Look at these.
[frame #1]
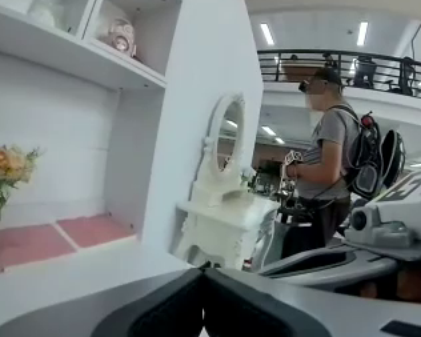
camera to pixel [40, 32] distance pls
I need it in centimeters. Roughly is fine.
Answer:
27
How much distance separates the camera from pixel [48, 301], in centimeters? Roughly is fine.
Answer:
26
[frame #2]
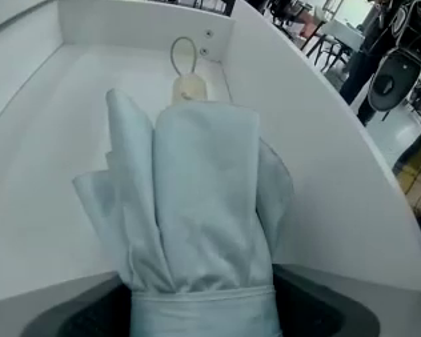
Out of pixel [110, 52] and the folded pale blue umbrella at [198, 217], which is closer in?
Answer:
folded pale blue umbrella at [198, 217]
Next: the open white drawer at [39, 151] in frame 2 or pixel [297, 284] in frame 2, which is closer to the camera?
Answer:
pixel [297, 284] in frame 2
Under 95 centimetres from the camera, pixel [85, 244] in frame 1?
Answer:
yes
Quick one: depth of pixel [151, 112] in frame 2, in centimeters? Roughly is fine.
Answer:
22
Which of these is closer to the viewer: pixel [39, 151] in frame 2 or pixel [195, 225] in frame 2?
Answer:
pixel [195, 225] in frame 2
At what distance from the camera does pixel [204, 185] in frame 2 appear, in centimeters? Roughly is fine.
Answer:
9
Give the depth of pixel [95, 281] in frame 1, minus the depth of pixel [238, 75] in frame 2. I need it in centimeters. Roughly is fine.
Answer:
10
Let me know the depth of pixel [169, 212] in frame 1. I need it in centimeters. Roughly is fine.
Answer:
110
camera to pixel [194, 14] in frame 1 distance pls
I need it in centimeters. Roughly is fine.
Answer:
94
